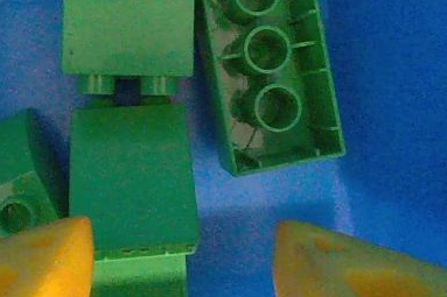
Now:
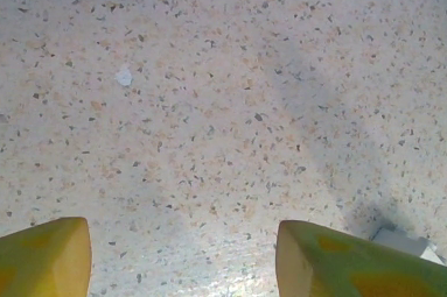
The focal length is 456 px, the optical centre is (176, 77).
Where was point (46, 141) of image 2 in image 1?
out of view
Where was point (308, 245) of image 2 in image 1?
on the gripper
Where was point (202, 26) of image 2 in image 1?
out of view
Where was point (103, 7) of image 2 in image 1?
out of view
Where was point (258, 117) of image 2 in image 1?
out of view
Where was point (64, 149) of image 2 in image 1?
out of view
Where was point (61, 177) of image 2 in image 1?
out of view
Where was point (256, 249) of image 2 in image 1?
out of view
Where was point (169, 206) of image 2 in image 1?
out of view
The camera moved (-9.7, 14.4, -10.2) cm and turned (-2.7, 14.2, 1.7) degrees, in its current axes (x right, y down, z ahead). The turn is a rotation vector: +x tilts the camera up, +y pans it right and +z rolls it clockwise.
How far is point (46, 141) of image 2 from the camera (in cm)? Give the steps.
In image 1: out of view, so can't triangulate
Estimated depth ~ 19.9 cm
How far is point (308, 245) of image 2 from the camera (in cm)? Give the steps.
In image 1: it moves with the camera, so can't triangulate
Estimated depth ~ 7.6 cm
